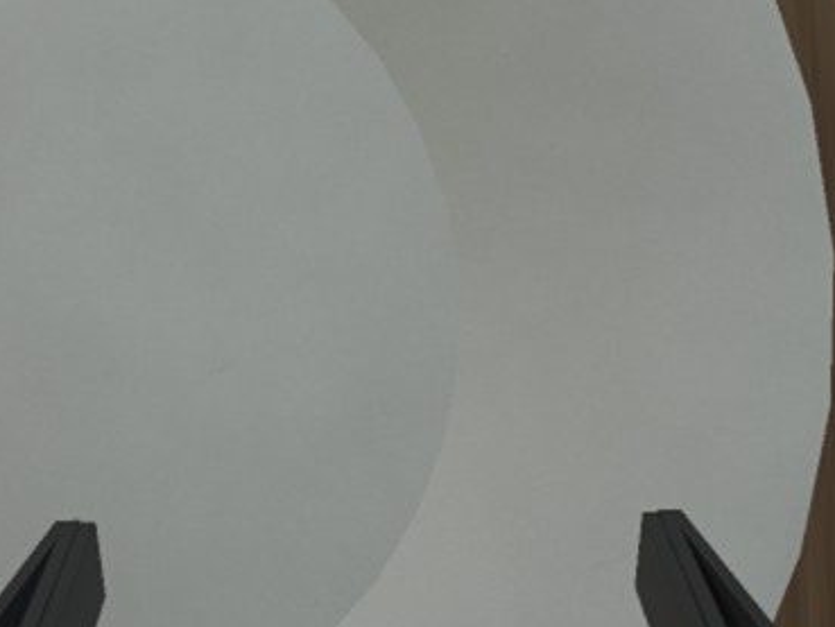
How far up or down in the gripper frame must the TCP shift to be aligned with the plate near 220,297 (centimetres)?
1.3 up
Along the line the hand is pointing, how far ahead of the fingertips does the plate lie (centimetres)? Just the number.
4.7
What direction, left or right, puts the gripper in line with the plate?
left
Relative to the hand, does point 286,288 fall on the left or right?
left
